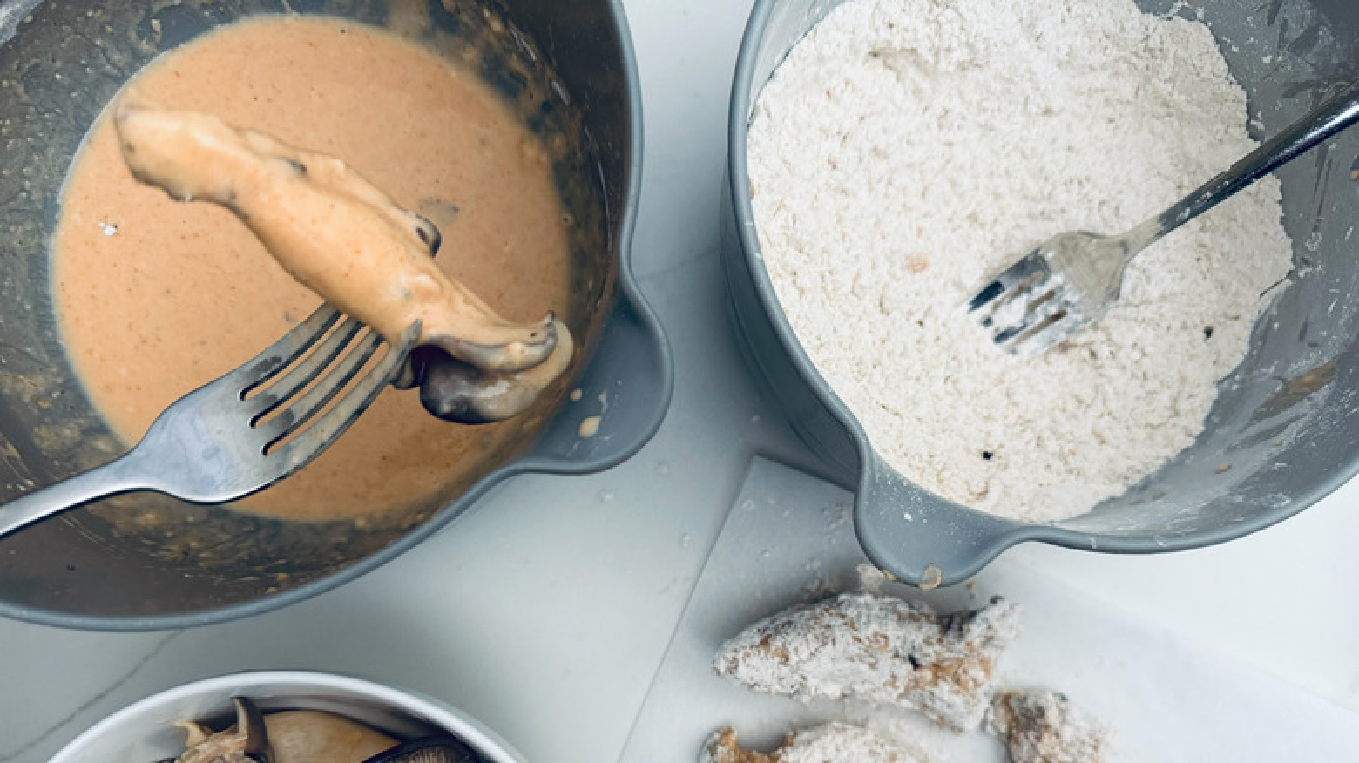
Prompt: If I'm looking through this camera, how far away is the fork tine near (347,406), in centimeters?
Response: ~27.5 centimeters

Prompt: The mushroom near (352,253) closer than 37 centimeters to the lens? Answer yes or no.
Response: Yes

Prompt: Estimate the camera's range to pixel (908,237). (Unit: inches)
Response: ~13.3 inches

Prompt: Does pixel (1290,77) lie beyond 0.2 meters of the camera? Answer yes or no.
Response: Yes

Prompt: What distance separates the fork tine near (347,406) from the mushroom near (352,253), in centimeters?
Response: ~3.5 centimeters

